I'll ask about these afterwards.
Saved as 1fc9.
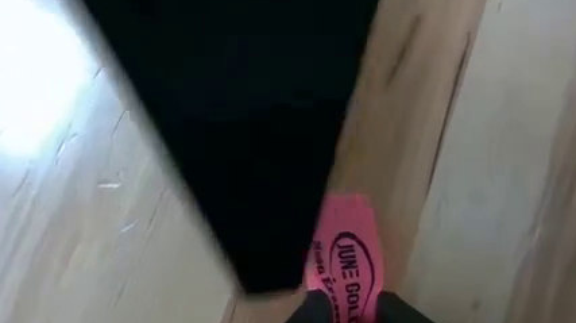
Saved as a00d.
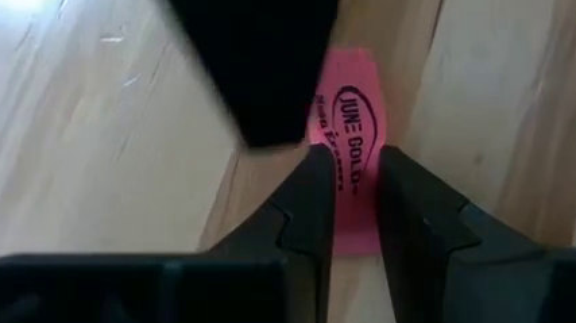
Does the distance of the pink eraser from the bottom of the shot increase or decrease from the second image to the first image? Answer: decrease
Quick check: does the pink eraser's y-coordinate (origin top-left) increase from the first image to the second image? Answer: no
